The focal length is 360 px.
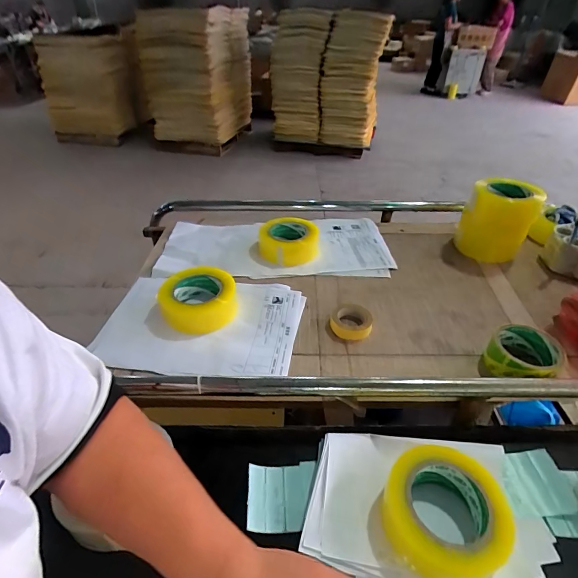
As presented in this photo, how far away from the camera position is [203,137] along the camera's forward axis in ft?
8.609

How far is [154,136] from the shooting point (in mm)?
2376

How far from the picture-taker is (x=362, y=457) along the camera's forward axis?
472 millimetres

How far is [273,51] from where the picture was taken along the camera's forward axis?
6.527 feet

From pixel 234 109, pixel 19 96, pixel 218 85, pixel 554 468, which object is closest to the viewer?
pixel 554 468

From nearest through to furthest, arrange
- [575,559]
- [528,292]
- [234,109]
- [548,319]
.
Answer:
[575,559] → [548,319] → [528,292] → [234,109]

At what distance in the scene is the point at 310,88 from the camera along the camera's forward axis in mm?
2443

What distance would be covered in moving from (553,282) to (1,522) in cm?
87.2

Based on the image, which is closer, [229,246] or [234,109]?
[229,246]

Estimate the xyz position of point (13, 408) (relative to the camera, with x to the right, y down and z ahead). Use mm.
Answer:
(-174, 76, 231)

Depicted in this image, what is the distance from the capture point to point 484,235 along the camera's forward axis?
0.782 metres

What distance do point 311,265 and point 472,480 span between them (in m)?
0.460

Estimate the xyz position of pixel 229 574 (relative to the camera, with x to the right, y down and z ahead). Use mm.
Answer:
(-45, 217, 276)

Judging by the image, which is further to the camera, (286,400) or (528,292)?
(528,292)

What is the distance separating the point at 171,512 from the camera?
0.991 ft

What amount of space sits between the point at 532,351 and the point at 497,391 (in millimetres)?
143

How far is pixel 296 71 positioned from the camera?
210.7 centimetres

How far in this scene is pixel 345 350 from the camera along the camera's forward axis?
0.584 meters

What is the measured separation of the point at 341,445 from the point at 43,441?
339mm

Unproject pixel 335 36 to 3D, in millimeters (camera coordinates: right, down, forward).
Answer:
(270, -1468, 2116)

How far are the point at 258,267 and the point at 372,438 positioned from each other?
40.8cm

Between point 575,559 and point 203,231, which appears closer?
point 575,559

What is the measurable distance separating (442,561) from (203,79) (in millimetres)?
2317
